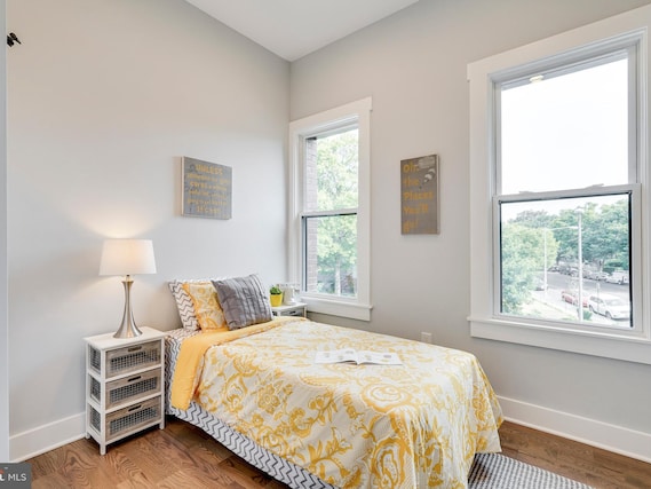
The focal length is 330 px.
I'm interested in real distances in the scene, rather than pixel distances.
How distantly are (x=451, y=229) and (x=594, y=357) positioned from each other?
118 cm

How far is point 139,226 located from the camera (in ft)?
7.93

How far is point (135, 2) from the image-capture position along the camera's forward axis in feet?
7.94

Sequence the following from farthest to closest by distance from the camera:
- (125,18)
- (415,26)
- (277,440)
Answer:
(415,26) → (125,18) → (277,440)

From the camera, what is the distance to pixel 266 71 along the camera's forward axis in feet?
11.2

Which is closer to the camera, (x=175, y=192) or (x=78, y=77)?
(x=78, y=77)

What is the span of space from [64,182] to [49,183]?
0.08 meters

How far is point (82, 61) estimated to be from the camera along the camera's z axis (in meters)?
2.15

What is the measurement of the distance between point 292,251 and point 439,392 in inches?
92.3

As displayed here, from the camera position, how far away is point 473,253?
8.12 feet

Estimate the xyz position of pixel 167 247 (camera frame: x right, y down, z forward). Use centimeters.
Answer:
(-124, 3, 258)

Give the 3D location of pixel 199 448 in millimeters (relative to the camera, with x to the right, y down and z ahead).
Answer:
(-766, 1237, 2002)

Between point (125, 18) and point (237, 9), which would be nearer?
point (125, 18)

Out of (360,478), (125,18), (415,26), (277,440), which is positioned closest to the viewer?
(360,478)

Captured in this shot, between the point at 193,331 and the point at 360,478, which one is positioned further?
the point at 193,331

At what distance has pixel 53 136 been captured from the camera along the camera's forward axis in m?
2.02

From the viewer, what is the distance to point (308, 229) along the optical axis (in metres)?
3.62

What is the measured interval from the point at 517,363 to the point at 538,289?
536mm

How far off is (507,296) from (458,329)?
428mm

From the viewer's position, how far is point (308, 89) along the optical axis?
3506 mm

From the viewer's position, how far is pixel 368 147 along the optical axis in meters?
3.04

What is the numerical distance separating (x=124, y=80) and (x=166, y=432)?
2446mm

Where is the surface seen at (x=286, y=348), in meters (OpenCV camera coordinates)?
(-0.24, 0.64, 2.03)
